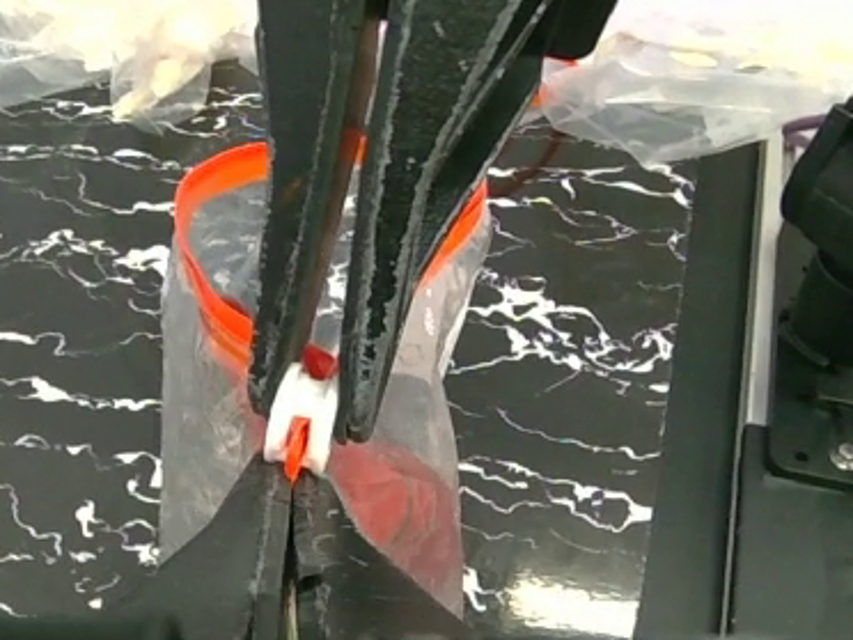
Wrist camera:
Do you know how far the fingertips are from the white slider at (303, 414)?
That's about 2.1 centimetres.
